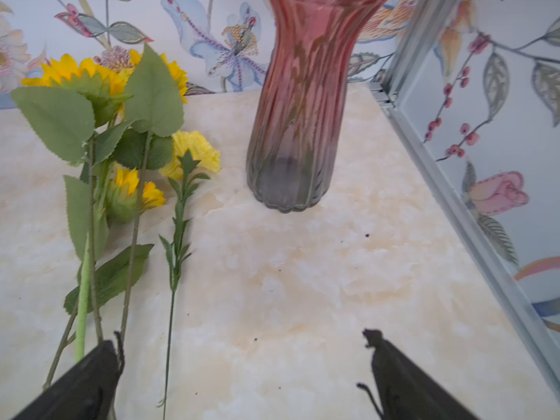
The up/down move of the end effector in its own frame that lines it up with the vase at (320, 18) is 117 mm up.
To bring the jaws onto the yellow pompom flower at (188, 141) vertically in the wrist view, the gripper should travel 19 mm up.
Measured from the fingertips, the stem at (62, 344) is 217 mm away.
In the photo, the yellow pompom flower at (188, 141) is found to the left of the gripper.
To reach the vase at (320, 18), the hand has to go right.
